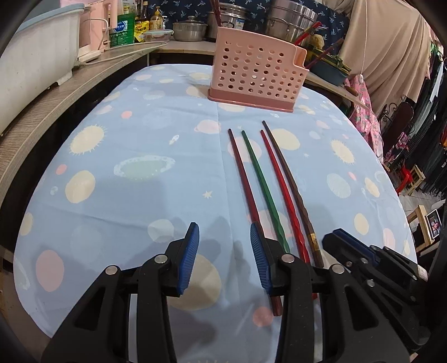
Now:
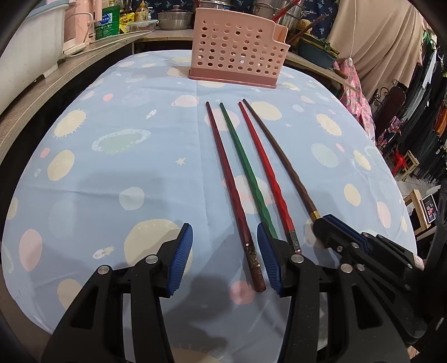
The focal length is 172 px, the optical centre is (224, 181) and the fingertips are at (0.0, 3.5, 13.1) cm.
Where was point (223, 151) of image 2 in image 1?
[248, 184]
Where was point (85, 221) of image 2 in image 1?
[111, 249]
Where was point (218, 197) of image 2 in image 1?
[243, 232]
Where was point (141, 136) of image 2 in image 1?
[165, 164]
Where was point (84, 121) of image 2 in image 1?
[102, 139]
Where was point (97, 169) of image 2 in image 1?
[121, 196]
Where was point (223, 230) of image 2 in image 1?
[247, 262]
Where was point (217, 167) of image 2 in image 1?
[242, 202]
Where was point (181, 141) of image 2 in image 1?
[206, 172]
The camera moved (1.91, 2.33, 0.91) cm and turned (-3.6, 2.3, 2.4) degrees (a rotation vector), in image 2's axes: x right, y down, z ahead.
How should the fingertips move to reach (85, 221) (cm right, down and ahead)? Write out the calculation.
Same point in image 1: (111, 249)
Lens distortion: too large to triangulate
Estimated depth ~ 11.2 cm
Right of the camera ~ -12.3 cm
Down from the camera ~ 3.5 cm
Offset = (right, down, depth) - fingertips = (-12.3, 3.5, 11.2) - (0.0, 3.5, 13.1) = (-12.3, 0.0, -1.9) cm
Between the fingers? no
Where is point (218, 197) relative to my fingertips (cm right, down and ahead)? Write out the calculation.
Same point in image 1: (243, 232)
Lens distortion: small
Corrected for the turn = (243, 232) rotated by (3.6, -2.3, -2.4) degrees = (238, 220)
Shift in y = 220 - 197 = 23 px
Pixels from centre = 220 - 181 = 39 px
Depth = (focal length * move down - pixels from centre * move ahead) / shift = (172 * 2.33 - 39 * 0.91) / 23 = (400.76 - 35.49) / 23 = 365.27 / 23 = 15.9 cm
Right of the camera = (x - centre x) * depth / focal length = (218 - 224) * 15.9 / 172 = -0.6 cm
Down from the camera = (y - centre y) * depth / focal length = (197 - 181) * 15.9 / 172 = 1.5 cm
Offset = (right, down, depth) - fingertips = (-0.6, 1.5, 15.9) - (0.0, 3.5, 13.1) = (-0.6, -2.0, 2.8) cm
Between the fingers? no
